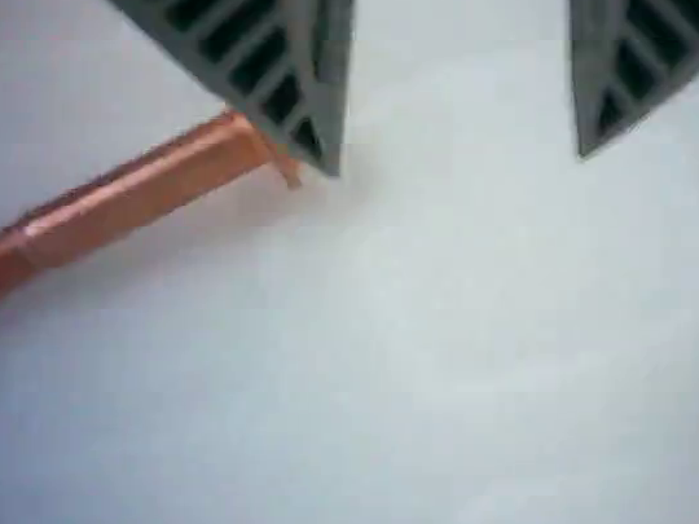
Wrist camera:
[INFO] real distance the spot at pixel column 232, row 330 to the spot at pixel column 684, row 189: 173 mm.
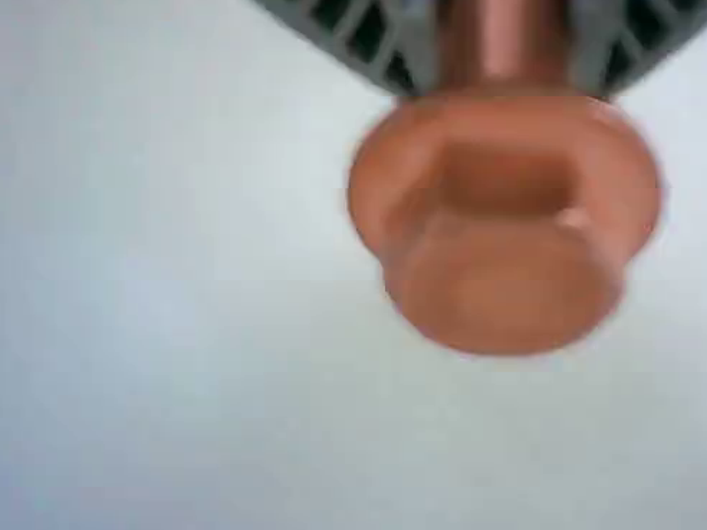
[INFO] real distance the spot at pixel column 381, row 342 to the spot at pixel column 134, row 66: 93 mm.
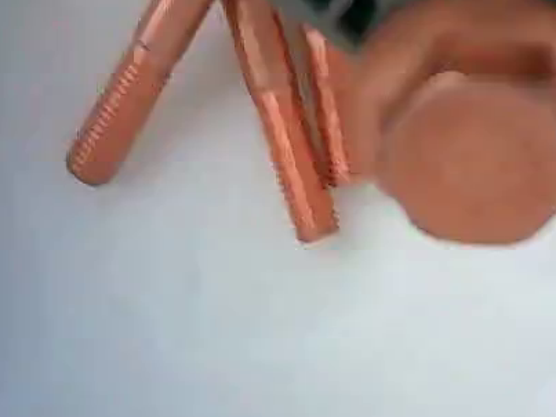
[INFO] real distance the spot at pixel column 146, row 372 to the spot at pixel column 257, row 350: 50 mm.
